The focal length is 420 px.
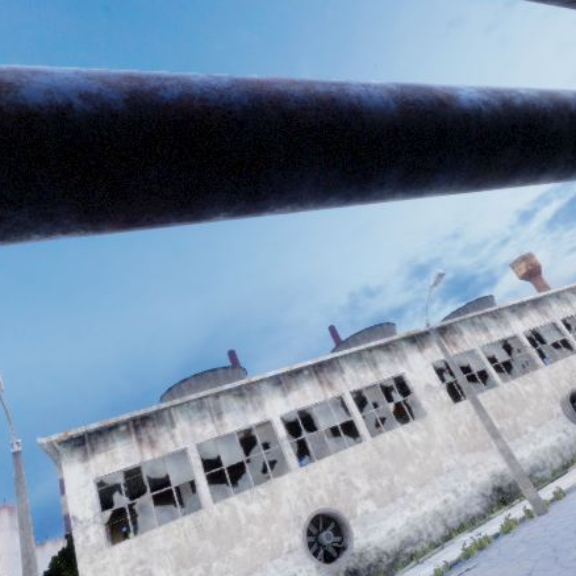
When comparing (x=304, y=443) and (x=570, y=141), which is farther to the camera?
(x=304, y=443)

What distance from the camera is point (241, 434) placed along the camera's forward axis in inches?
864

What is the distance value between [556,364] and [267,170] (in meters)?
31.1

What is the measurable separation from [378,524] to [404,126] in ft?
66.5

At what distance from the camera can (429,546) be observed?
1833 centimetres

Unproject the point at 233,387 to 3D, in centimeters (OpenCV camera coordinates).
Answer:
(-257, 475, 1989)

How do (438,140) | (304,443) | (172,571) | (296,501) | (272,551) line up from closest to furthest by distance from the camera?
(438,140) → (172,571) → (272,551) → (296,501) → (304,443)

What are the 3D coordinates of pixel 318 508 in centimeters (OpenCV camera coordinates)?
(138, 972, 1811)

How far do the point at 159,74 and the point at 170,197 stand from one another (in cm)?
45

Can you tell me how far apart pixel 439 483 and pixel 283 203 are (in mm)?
22175

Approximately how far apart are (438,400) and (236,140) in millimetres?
23928

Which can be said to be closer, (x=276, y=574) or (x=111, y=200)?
(x=111, y=200)

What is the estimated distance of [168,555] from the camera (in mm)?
15785

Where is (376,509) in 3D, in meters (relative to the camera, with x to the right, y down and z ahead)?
(4.07, 10.13, 18.69)

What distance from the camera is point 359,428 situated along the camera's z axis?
819 inches

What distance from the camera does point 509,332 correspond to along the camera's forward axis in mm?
27303

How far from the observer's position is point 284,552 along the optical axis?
55.1 ft

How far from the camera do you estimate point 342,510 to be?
18287mm

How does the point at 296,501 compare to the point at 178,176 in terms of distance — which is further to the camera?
the point at 296,501

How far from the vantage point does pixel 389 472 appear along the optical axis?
65.1 ft

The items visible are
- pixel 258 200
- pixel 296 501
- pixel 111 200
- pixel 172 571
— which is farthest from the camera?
pixel 296 501

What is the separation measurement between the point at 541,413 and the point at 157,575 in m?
22.0

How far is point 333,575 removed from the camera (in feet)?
55.0
